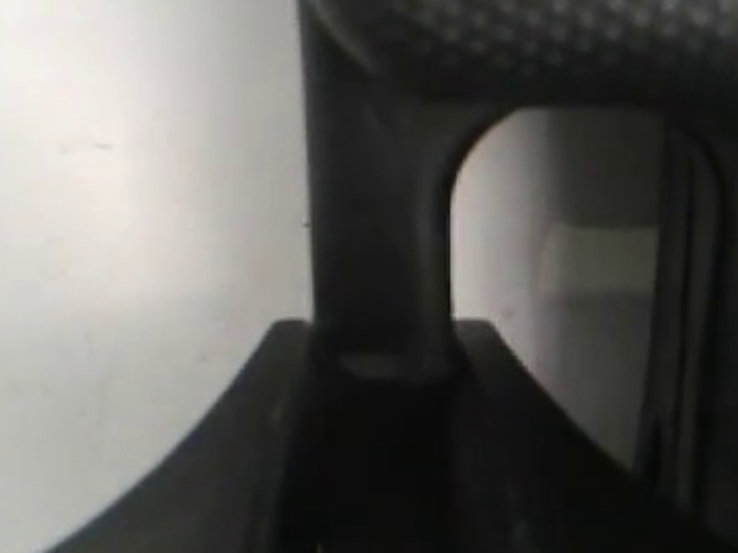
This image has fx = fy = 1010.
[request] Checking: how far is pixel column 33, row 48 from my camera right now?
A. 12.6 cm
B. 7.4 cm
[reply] A. 12.6 cm
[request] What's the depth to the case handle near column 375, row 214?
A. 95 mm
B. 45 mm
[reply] A. 95 mm
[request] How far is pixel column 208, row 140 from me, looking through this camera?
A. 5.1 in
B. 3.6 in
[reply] A. 5.1 in
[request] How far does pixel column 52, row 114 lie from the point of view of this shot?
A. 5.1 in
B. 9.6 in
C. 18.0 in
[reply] A. 5.1 in
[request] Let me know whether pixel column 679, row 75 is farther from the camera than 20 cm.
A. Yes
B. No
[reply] B. No
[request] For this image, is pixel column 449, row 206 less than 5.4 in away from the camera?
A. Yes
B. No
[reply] A. Yes
